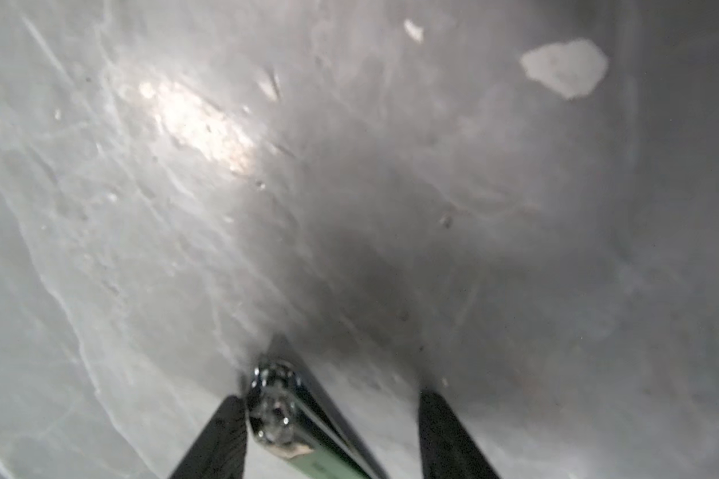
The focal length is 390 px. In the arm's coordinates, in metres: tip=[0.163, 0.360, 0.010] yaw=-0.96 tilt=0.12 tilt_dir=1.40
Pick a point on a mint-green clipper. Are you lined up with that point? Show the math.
Mint-green clipper: pixel (318, 445)
Where the gripper would land: (313, 420)
Gap right in the image ≈ 0.002 m
Gap up in the image ≈ -0.002 m
Image right, in the arm's axes = (cos(yaw), sin(yaw)) = (cos(-0.96), sin(-0.96)) = (0.574, -0.819)
Image up, in the arm's axes = (-sin(yaw), cos(yaw)) = (0.819, 0.574)
Move = gap right × image right + gap up × image up = 0.002 × (0.574, -0.819) + (-0.002) × (0.819, 0.574) = (0.000, -0.003) m
Target = tip + move = (0.163, 0.360) + (0.000, -0.003) = (0.163, 0.357) m
Distance to move = √(0.000² + (-0.003)²) = 0.003 m
Lined up (within 0.02 m)? 0.003 < 0.02, so yes
